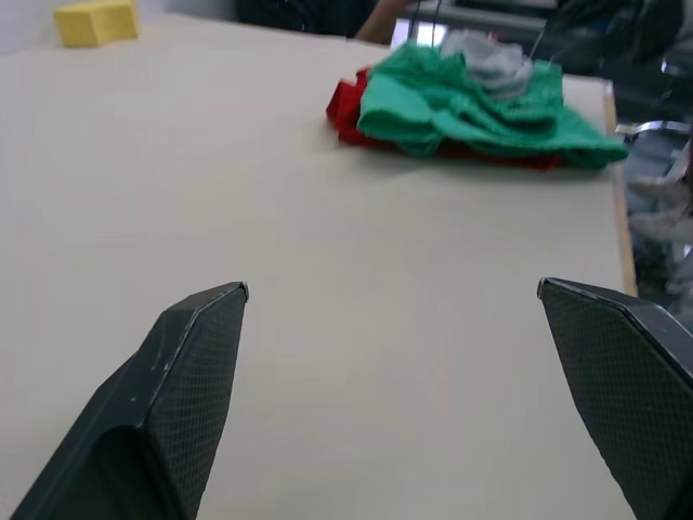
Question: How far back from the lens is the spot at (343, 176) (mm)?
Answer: 371 mm

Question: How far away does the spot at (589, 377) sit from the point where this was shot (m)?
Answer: 0.080 m

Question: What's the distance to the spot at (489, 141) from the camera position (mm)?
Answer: 370 mm

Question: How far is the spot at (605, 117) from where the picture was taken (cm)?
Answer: 52.8 cm

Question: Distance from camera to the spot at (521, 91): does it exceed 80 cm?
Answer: no

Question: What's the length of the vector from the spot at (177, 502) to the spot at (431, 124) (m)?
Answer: 0.365 m

